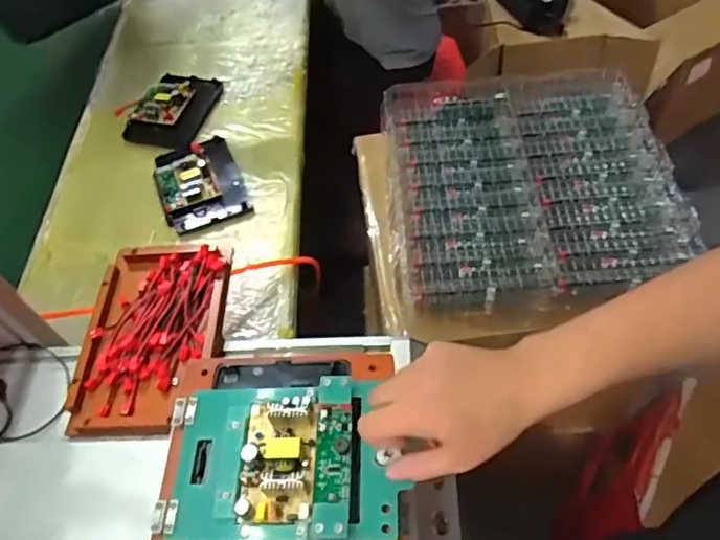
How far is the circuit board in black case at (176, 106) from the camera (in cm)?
107.8
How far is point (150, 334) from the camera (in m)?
0.630
